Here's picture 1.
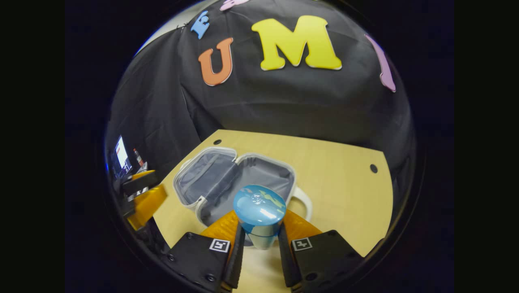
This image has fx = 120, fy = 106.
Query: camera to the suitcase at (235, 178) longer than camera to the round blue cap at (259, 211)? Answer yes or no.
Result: Yes
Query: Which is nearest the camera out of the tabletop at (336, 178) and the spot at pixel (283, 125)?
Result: Between the tabletop at (336, 178) and the spot at pixel (283, 125), the one that comes first in depth is the tabletop at (336, 178).
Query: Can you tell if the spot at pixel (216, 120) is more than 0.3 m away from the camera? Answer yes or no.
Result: Yes
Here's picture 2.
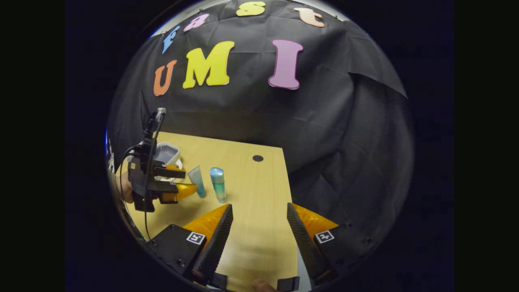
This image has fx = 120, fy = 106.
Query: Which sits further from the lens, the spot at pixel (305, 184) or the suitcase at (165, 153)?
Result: Between the suitcase at (165, 153) and the spot at pixel (305, 184), the object deeper in the scene is the spot at pixel (305, 184).
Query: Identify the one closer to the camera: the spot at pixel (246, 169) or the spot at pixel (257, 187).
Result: Looking at the spot at pixel (246, 169) and the spot at pixel (257, 187), the camera sits closer to the spot at pixel (257, 187).
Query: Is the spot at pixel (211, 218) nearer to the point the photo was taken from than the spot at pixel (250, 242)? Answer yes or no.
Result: Yes
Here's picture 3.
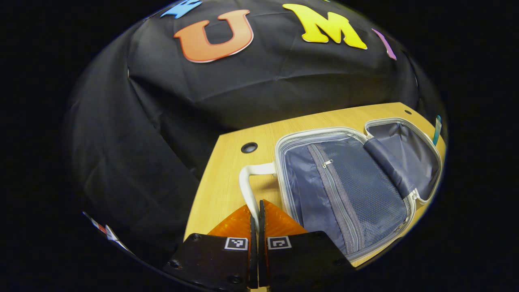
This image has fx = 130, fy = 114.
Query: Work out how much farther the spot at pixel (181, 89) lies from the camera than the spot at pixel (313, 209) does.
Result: The difference in camera distance, the spot at pixel (181, 89) minus the spot at pixel (313, 209), is 0.224 m.
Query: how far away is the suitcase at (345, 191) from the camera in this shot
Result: In camera coordinates, the suitcase at (345, 191) has a depth of 0.164 m.
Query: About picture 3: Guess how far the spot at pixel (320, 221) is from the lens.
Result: The image puts the spot at pixel (320, 221) at a depth of 0.136 m.
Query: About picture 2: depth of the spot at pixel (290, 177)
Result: In camera coordinates, the spot at pixel (290, 177) has a depth of 0.855 m.
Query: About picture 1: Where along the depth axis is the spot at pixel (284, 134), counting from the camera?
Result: From the look of it, the spot at pixel (284, 134) is 0.629 m from the camera.
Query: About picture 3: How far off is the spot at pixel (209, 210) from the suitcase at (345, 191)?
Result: Measured in 3D, the distance from the suitcase at (345, 191) to the spot at pixel (209, 210) is 0.265 m.
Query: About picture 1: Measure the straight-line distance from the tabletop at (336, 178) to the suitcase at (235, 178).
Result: From the tabletop at (336, 178) to the suitcase at (235, 178) it is 0.378 m.
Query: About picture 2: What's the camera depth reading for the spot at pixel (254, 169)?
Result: The image puts the spot at pixel (254, 169) at a depth of 0.522 m.
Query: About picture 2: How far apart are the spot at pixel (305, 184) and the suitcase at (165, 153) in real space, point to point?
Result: Between the spot at pixel (305, 184) and the suitcase at (165, 153), the distance is 0.976 m.
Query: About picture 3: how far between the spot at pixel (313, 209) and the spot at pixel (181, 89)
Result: In the real scene, the spot at pixel (313, 209) and the spot at pixel (181, 89) are separated by 0.565 m, point to point.
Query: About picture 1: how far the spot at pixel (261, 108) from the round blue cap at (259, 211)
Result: Taking depth into account, the spot at pixel (261, 108) and the round blue cap at (259, 211) are 0.581 m apart.
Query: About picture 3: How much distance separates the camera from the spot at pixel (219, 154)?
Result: The distance from the camera to the spot at pixel (219, 154) comes out to 0.414 m.
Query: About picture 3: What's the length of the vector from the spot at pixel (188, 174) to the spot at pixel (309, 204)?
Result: The straight-line distance between the spot at pixel (188, 174) and the spot at pixel (309, 204) is 0.600 m.
